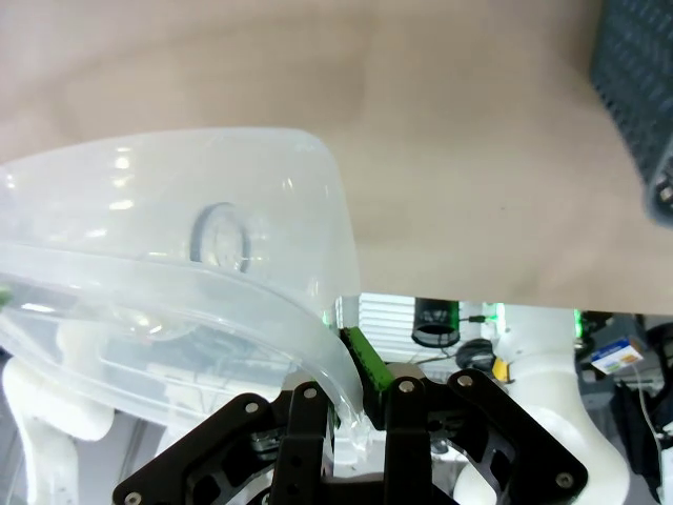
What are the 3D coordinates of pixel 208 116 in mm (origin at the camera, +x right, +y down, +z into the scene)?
(-107, -120, 291)

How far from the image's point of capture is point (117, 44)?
0.790ft

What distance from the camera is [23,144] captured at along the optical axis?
1.112 feet

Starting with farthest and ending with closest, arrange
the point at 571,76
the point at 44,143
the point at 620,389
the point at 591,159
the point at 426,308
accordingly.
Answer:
the point at 620,389
the point at 426,308
the point at 44,143
the point at 591,159
the point at 571,76

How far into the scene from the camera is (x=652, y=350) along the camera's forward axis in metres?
1.974

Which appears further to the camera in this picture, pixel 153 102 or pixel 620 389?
pixel 620 389

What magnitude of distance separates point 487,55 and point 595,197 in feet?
0.542

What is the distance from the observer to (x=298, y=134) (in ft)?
0.961

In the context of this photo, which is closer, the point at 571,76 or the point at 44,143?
the point at 571,76

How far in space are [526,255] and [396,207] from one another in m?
0.144

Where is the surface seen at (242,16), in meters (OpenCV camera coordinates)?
(-0.065, -0.168, 0.220)

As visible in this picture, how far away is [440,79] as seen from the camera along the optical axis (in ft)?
0.778

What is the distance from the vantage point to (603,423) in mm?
1917

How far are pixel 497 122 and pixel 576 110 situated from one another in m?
0.064

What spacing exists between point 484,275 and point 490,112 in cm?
19.1

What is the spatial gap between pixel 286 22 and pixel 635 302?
19.15 inches

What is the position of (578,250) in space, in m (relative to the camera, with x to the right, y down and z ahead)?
(0.244, -0.009, 0.333)

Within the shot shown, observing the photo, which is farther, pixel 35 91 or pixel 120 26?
pixel 35 91

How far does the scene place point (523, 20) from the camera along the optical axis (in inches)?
7.47

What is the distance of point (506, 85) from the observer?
22.9 cm

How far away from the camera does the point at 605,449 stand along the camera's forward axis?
1.200 feet

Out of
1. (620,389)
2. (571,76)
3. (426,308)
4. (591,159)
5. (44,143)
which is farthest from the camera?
(620,389)

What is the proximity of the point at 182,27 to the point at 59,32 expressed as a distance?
5.32 inches
